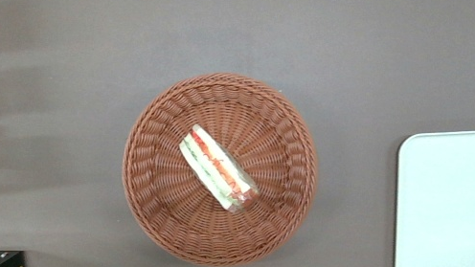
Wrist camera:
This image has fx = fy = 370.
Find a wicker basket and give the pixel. (148, 208)
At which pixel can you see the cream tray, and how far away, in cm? (460, 208), 61.7 cm
